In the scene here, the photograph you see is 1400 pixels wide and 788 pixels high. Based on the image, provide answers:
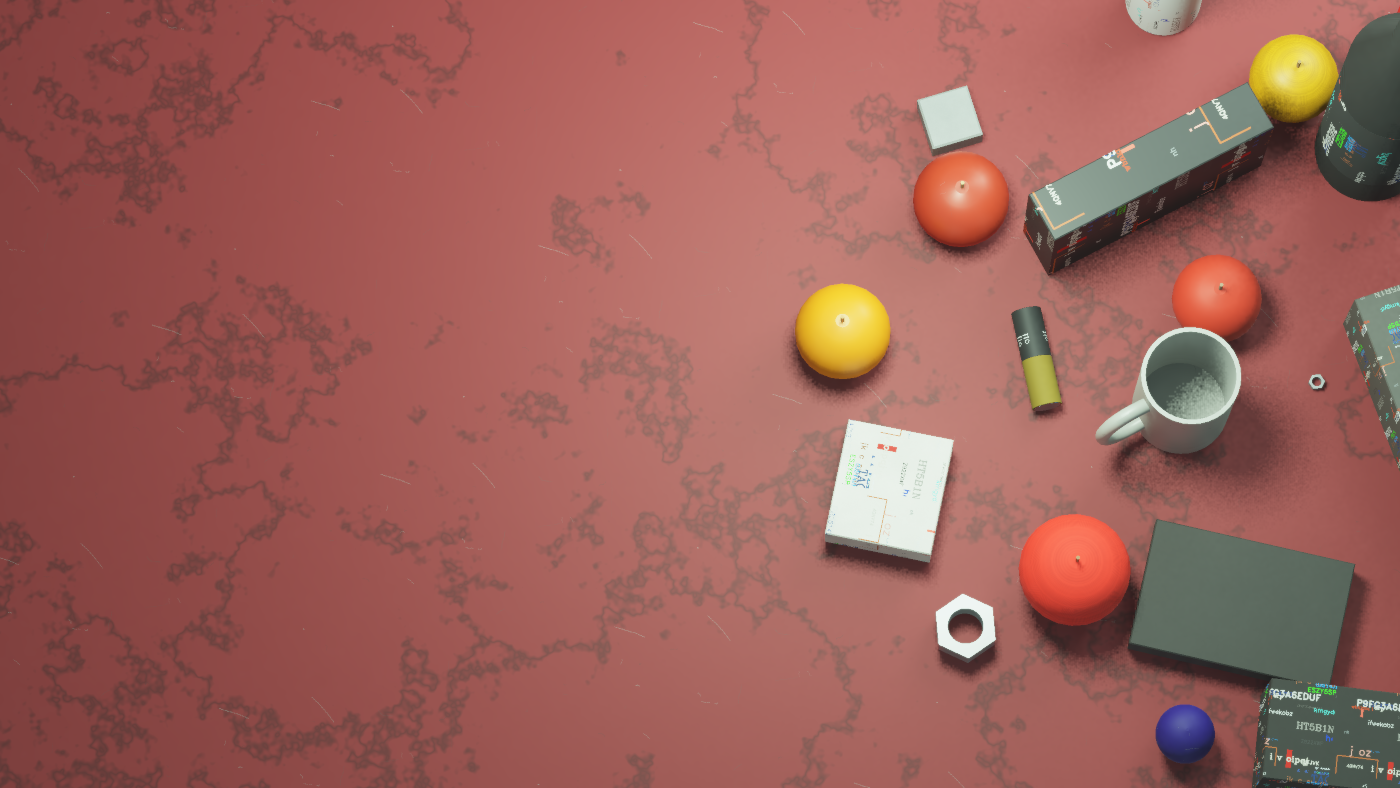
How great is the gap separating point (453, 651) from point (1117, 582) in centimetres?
45.6

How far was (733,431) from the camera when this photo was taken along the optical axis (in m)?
2.74

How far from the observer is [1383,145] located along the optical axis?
2631mm

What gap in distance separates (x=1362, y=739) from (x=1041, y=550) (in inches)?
9.65

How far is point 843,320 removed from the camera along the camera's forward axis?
2689mm

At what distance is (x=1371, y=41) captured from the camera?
8.415ft

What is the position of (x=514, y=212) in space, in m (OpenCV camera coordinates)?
(-0.130, -0.128, 2.783)

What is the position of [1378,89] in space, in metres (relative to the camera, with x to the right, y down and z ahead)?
(0.440, -0.197, 2.564)

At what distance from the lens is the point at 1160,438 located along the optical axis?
269.8 centimetres

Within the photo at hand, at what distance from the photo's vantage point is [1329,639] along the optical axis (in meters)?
2.67

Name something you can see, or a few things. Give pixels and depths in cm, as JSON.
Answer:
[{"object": "ball", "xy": [1185, 734], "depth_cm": 264.1}, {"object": "mug", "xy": [1179, 393], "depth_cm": 273.0}]

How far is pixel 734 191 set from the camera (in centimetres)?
278.0

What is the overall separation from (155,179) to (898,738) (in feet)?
2.15

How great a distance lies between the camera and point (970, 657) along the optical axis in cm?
268.0

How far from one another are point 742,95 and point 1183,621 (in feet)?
1.59
